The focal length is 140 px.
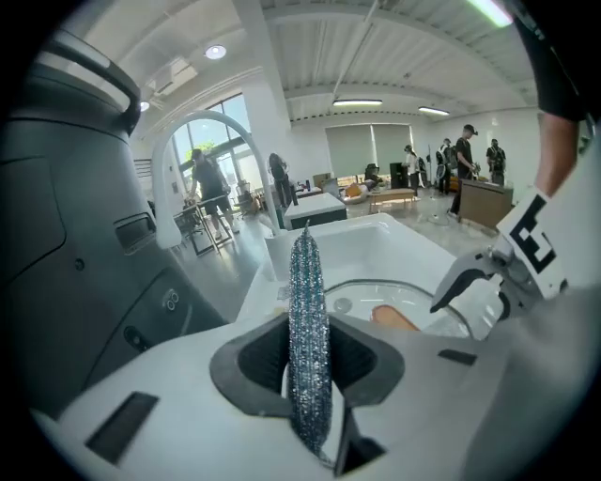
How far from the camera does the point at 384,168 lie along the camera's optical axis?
4365 mm

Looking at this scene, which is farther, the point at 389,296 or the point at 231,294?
the point at 231,294

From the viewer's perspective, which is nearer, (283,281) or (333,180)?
(283,281)

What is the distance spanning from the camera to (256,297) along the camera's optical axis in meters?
0.266

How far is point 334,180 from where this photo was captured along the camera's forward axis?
13.394ft

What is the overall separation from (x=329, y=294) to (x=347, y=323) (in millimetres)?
201

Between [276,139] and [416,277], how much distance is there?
5.085 meters

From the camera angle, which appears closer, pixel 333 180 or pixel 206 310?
pixel 206 310

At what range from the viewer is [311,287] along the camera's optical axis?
89mm

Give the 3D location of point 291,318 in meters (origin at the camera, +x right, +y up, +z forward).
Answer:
(-0.007, -0.047, 0.080)

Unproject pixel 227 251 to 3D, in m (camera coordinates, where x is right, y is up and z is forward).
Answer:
(-1.220, -0.171, 2.134)

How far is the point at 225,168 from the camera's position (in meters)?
4.218

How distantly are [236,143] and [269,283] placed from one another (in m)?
5.431

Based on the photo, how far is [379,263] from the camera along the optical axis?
1.473 ft

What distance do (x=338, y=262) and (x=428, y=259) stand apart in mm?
312

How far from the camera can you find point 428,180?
3.822 meters

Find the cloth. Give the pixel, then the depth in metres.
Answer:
(308, 329), 0.072 metres

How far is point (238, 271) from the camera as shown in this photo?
1633 millimetres
